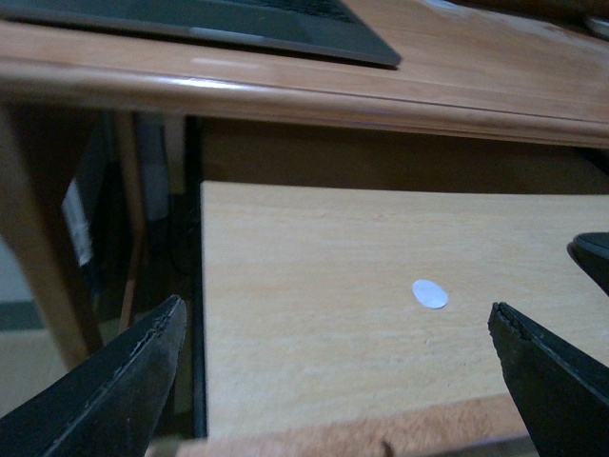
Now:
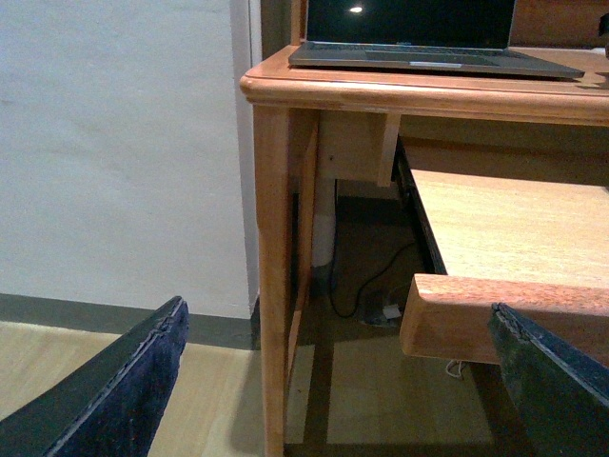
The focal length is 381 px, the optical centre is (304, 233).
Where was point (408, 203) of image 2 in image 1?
[191, 243]
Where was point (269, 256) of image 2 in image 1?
[37, 280]
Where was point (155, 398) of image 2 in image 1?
on the gripper
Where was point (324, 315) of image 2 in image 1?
[166, 274]
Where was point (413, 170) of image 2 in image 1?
[205, 184]
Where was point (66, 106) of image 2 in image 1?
out of view
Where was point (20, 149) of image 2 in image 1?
out of view
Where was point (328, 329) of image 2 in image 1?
[172, 290]
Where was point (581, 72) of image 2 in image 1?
[400, 58]
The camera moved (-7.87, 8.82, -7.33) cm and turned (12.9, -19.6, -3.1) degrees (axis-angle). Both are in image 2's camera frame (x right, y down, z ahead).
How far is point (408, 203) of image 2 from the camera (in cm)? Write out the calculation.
In image 1: (191, 243)
Lens distortion: small
Corrected for the turn = (191, 243) rotated by (-12.9, 19.6, 3.1) degrees = (321, 327)
Disparity in y = 327 - 203 = 124 px
Pixels from centre = 327 - 233 = 94 px
Depth = (focal length * move down - pixels from centre * move ahead) / disparity = (381 * 8.82 - 94 * (-7.33)) / 124 = (3360.42 - (-689.02)) / 124 = 4049.44 / 124 = 32.7 cm
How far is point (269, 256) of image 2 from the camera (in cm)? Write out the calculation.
In image 1: (37, 280)
Lens distortion: small
Corrected for the turn = (37, 280) rotated by (-12.9, 19.6, 3.1) degrees = (188, 347)
Disparity in y = 347 - 256 = 91 px
Pixels from centre = 347 - 233 = 114 px
Depth = (focal length * move down - pixels from centre * move ahead) / disparity = (381 * 8.82 - 114 * (-7.33)) / 91 = (3360.42 - (-835.62)) / 91 = 4196.04 / 91 = 46.1 cm
